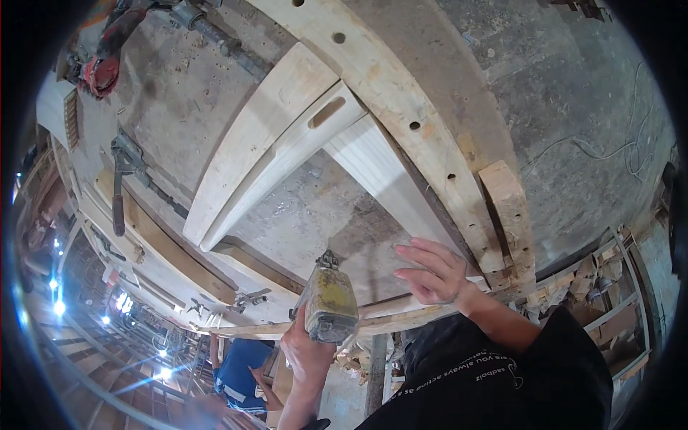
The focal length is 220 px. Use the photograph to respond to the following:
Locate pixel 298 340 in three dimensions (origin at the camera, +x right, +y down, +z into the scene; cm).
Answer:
(-7.3, 16.0, 27.1)

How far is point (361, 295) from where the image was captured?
1.707 feet

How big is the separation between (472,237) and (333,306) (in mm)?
198

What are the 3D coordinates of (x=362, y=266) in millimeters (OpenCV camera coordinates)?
(23, 78, 417)

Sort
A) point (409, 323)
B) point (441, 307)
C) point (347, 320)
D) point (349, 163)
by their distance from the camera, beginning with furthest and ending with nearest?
point (409, 323)
point (441, 307)
point (347, 320)
point (349, 163)

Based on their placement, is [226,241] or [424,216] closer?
[424,216]

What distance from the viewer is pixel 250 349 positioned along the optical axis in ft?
3.890

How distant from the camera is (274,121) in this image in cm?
16.4

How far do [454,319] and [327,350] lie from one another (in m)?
0.328

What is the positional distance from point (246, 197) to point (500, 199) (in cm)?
29.2

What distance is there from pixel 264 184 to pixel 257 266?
0.915 feet

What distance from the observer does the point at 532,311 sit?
1627 mm

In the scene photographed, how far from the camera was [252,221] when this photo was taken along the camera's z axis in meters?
0.351

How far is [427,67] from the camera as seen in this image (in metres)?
0.155

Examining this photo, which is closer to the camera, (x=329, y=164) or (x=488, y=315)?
(x=329, y=164)

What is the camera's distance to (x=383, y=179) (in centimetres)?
23.1

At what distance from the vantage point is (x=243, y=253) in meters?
0.428

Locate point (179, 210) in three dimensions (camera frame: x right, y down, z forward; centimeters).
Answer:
(-31.1, -2.9, 30.8)

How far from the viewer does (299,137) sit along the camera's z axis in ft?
0.591

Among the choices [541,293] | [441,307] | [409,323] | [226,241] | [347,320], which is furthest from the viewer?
[541,293]

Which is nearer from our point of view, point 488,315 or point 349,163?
point 349,163

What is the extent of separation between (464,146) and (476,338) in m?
0.382

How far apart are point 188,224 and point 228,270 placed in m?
0.283
